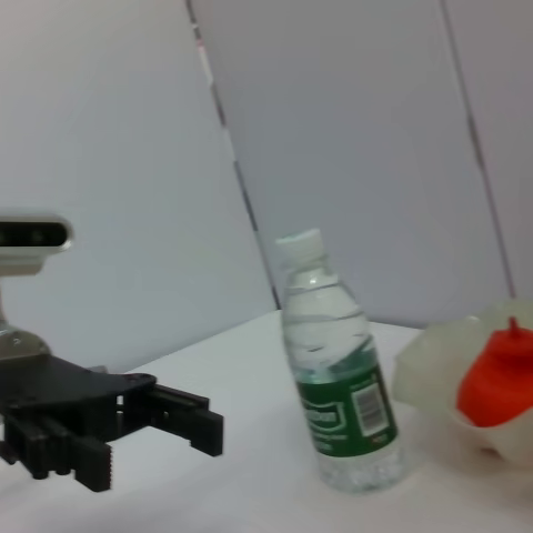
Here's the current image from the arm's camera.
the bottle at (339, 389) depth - 43.9 cm
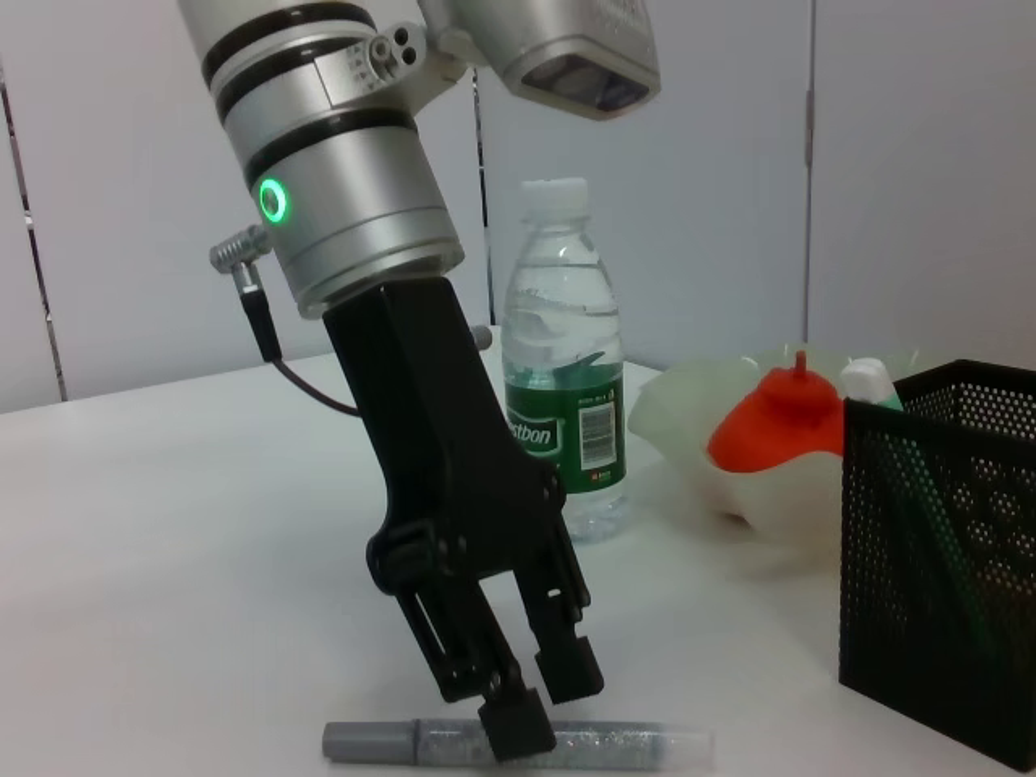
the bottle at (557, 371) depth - 46.0 cm
